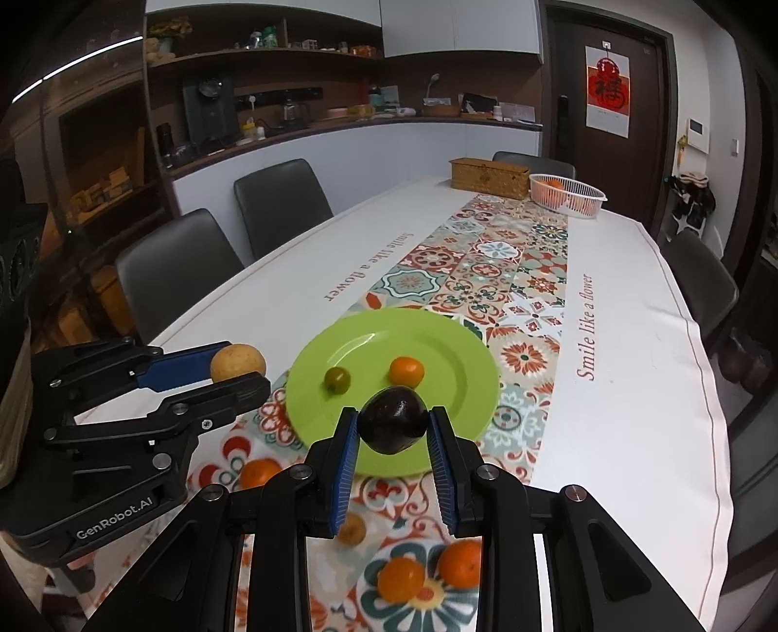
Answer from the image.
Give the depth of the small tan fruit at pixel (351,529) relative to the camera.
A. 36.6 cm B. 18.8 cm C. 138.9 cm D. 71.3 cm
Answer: B
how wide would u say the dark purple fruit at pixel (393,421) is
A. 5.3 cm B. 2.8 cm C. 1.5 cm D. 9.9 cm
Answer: B
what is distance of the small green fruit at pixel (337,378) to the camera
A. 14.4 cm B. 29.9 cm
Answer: B
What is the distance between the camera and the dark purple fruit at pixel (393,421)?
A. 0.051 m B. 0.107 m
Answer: B
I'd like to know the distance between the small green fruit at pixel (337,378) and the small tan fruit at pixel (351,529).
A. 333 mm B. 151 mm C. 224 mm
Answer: B
